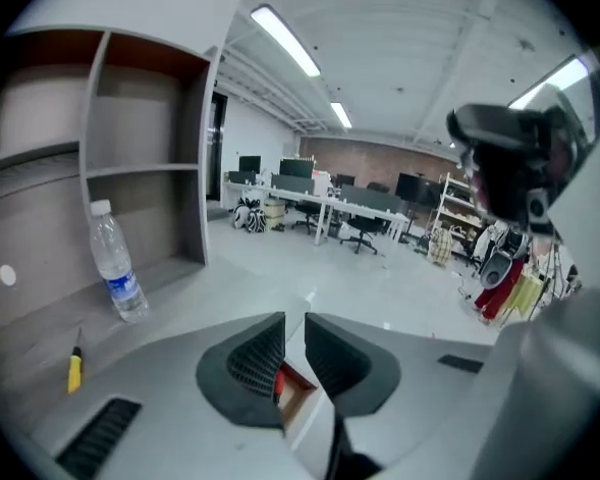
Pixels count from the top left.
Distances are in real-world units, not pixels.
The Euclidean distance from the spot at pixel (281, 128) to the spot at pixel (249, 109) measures 1.33 metres.
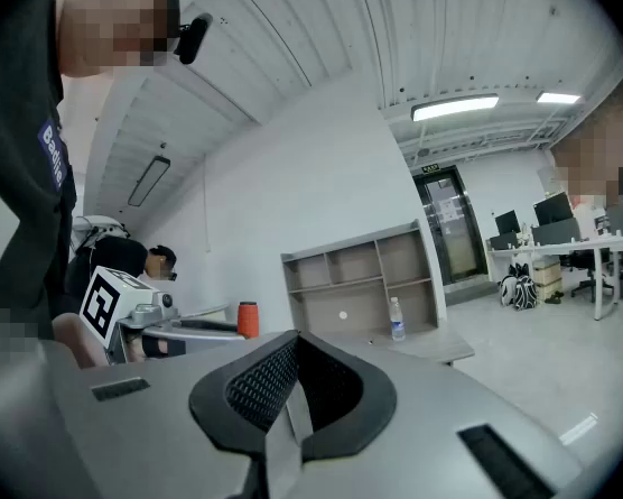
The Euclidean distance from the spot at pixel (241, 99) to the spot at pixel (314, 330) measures 2.02 metres.
